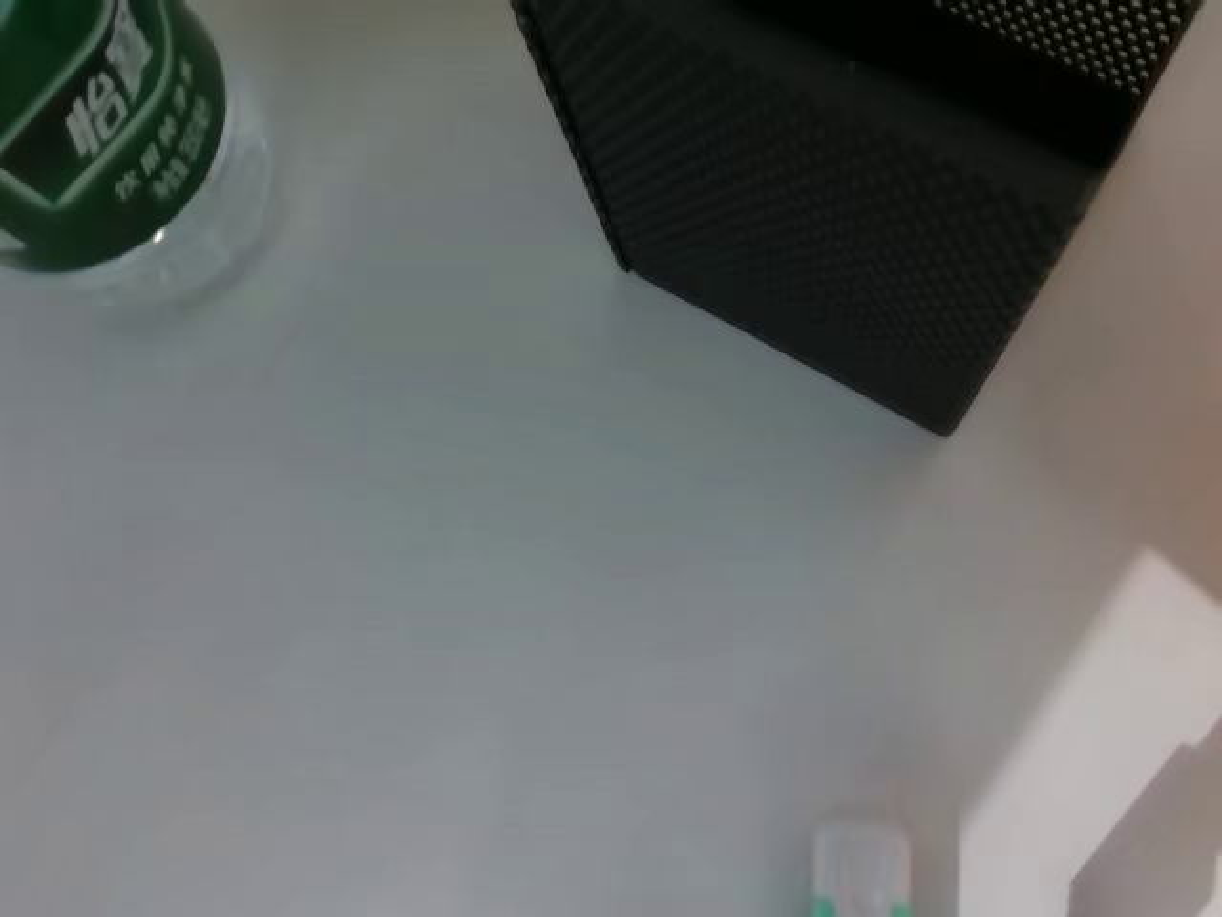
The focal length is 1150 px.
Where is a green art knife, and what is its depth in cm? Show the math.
Position in the image: (862, 875)
Opposite edges: (810, 866), (911, 866)
Size in the image = 911 - 810 = 101 px
Physical size ≈ 1.7 cm
Depth = focal length · physical size / size in the image = 1150 · 1.7 / 101 = 19.4 cm
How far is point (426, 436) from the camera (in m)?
0.223
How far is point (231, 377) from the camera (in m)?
0.232
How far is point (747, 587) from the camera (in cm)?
20.8
